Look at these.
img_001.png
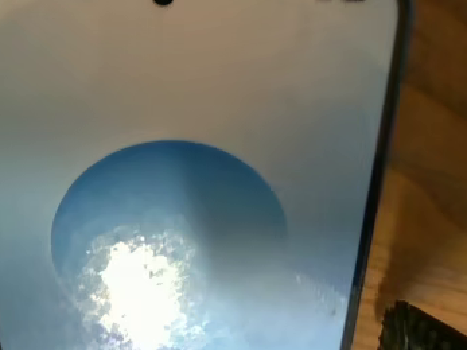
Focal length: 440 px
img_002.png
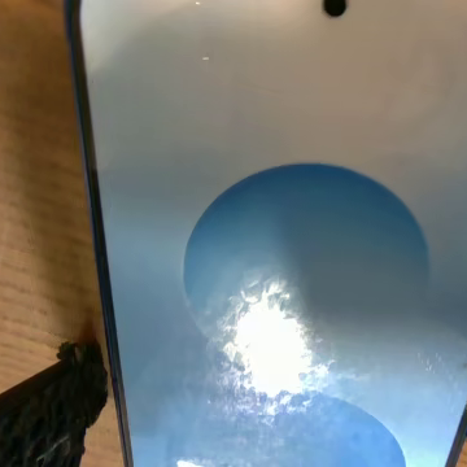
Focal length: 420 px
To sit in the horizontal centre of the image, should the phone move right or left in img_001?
Right.
